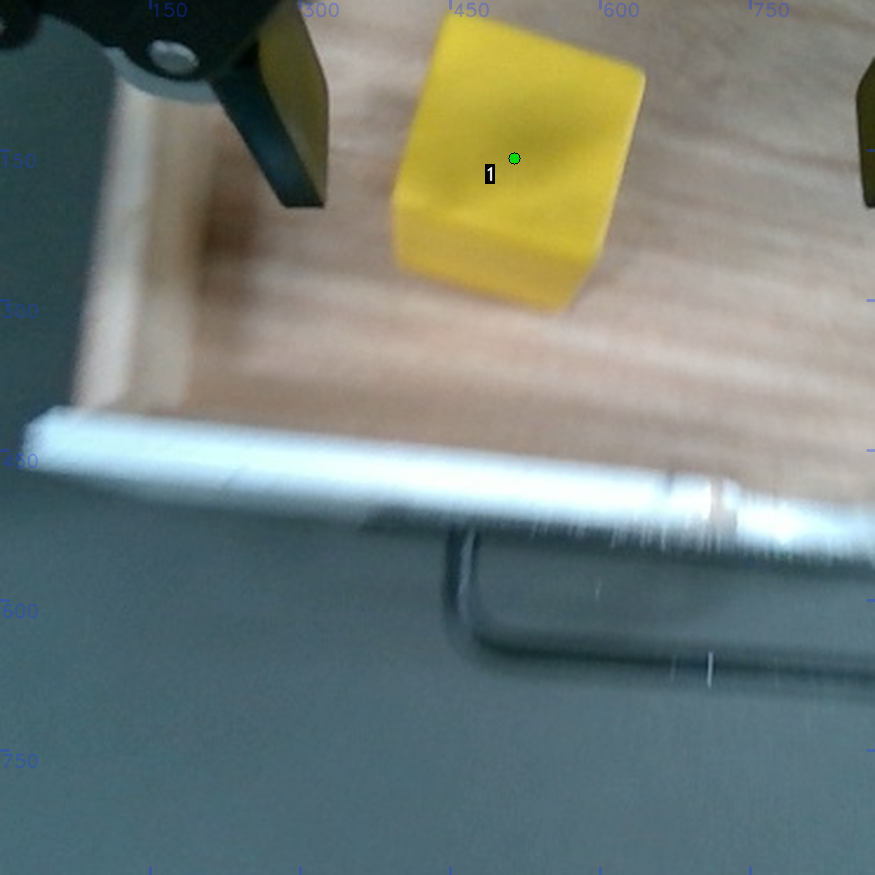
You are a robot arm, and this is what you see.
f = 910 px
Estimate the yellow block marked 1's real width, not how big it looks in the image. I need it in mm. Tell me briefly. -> The span of the yellow block marked 1 from edge to edge is 48 mm.
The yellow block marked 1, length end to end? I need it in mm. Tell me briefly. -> The object referred to as the yellow block marked 1 is roughly 67 mm long.
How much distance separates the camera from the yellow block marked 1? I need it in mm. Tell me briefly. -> The distance from the camera to the yellow block marked 1 is 202 mm.
